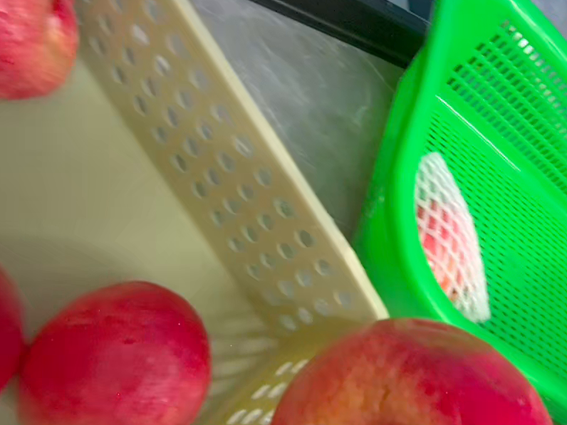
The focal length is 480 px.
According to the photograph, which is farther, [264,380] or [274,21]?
[274,21]

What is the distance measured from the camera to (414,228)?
0.205m

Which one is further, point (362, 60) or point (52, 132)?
point (362, 60)

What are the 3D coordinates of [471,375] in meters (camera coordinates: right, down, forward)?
(0.031, 0.025, 0.074)

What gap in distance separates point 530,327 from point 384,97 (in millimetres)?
212

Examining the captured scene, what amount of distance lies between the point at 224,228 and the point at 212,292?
32 millimetres

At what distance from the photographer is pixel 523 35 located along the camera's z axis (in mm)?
336

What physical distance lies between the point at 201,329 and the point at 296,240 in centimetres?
5.0

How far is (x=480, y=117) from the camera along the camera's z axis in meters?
0.394

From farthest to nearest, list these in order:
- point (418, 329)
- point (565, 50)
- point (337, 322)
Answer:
point (565, 50) → point (337, 322) → point (418, 329)

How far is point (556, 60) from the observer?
339mm

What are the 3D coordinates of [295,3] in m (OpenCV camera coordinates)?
(0.011, -0.133, 0.340)

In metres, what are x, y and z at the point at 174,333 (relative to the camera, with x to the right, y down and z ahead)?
(-0.036, 0.041, 0.187)

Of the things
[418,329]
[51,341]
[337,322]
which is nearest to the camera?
[418,329]

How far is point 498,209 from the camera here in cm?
38.5

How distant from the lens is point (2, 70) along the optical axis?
21.4 cm

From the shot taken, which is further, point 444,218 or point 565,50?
point 565,50

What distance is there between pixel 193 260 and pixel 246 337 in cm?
4.5

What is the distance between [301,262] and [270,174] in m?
0.039

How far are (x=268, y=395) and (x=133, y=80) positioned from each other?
145mm

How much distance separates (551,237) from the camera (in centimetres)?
41.0

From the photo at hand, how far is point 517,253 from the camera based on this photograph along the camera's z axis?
0.378 meters

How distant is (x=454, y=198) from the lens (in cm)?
26.0
